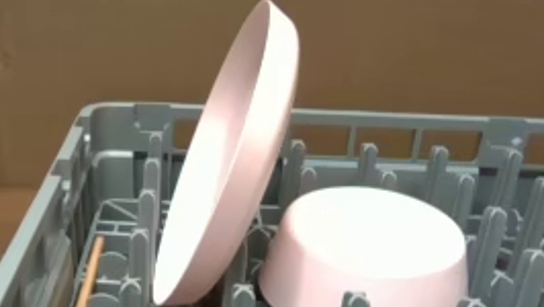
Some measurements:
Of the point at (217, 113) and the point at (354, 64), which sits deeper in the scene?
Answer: The point at (354, 64).
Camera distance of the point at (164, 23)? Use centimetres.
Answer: Roughly 57.1 cm.
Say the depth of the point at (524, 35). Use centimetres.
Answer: Roughly 61.7 cm.
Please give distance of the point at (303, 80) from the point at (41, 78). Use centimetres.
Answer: Roughly 23.1 cm.
